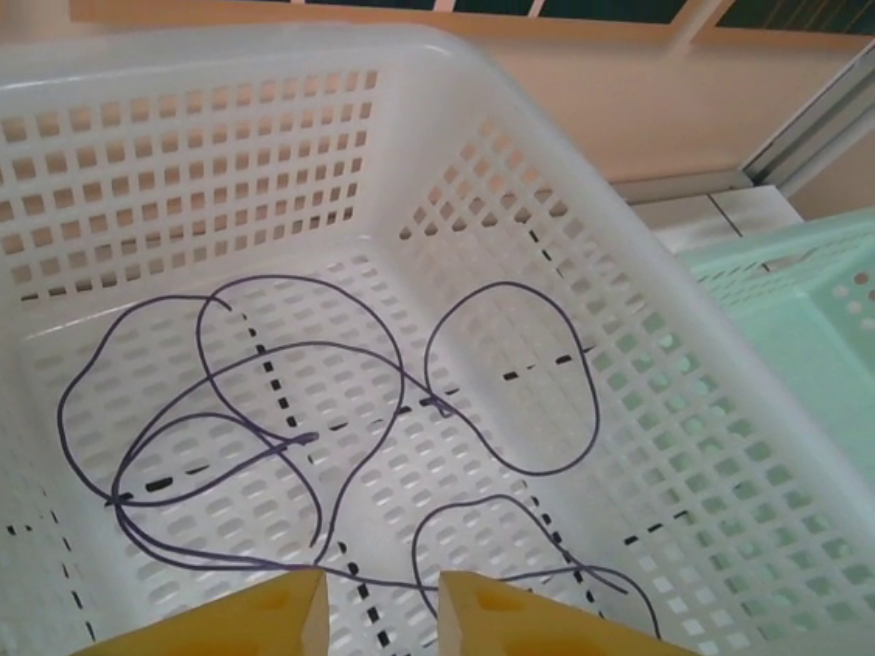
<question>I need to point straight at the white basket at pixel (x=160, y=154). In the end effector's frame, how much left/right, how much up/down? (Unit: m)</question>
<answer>left: 0.084 m, up: 0.044 m</answer>
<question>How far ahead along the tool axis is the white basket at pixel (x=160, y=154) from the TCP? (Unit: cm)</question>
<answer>17.8 cm</answer>
